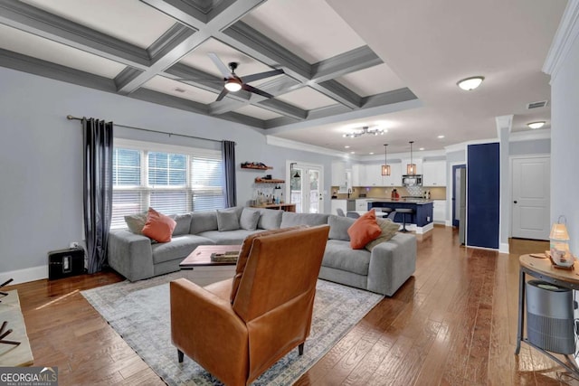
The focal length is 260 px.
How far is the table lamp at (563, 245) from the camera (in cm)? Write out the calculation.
Edge pixels: (559, 216), (569, 268)
Physical size ≈ 38.6 cm
Apparent size = √((569 - 559)² + (268 - 216)²) = 53 px
Distance = focal length × physical size / apparent size = 260 × 38.6 / 53 = 189.4 cm
